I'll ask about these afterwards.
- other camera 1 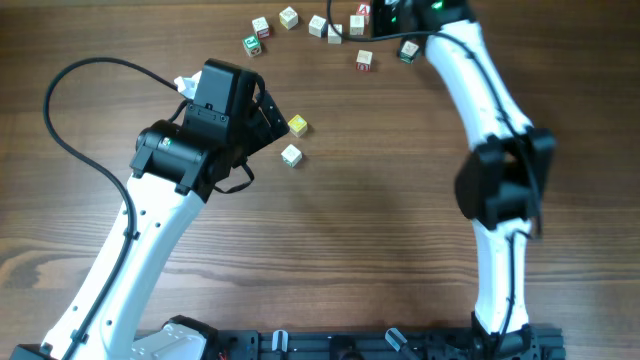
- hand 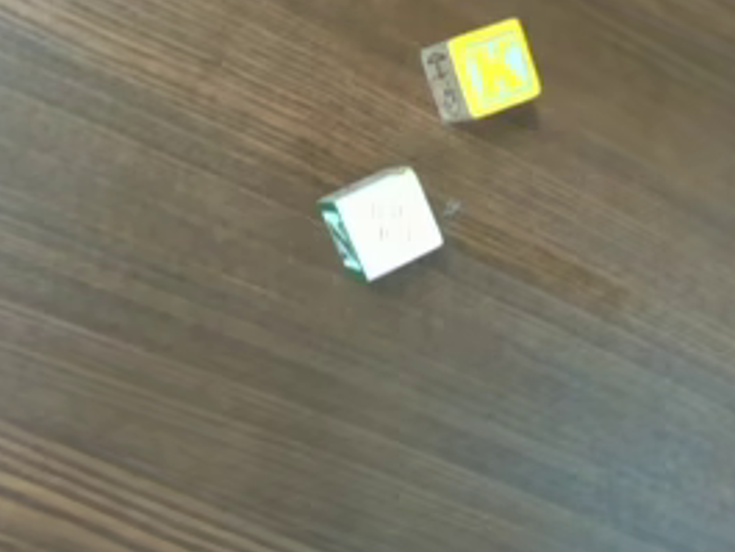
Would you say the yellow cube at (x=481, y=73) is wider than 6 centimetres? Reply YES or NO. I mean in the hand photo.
NO.
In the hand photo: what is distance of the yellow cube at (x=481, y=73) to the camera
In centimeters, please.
32.2 centimetres.
